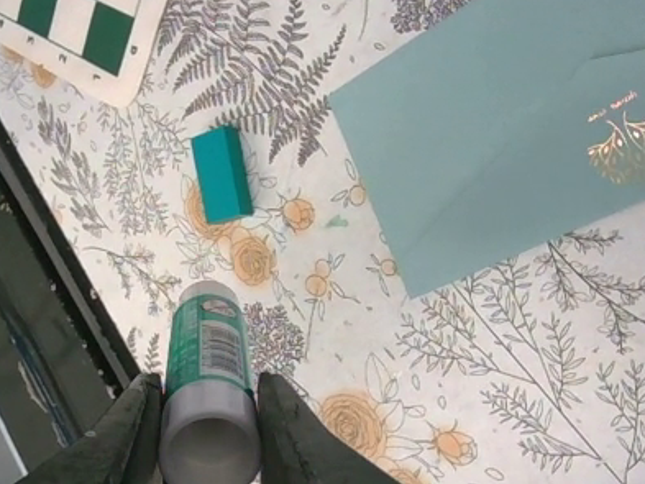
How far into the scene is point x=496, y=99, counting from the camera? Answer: around 32.8 cm
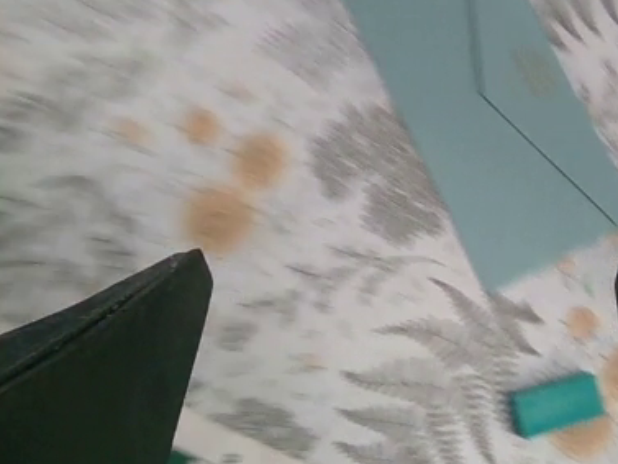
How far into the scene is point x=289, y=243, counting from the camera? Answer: around 40.4 cm
